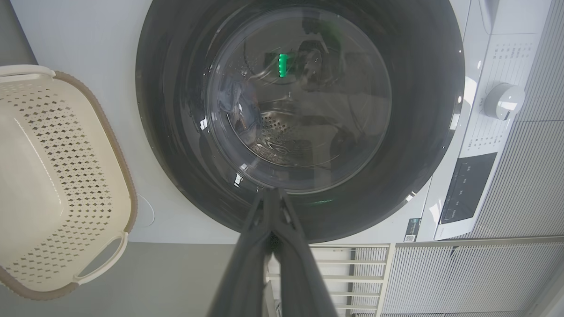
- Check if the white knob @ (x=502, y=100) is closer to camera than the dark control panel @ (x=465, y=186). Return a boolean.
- true
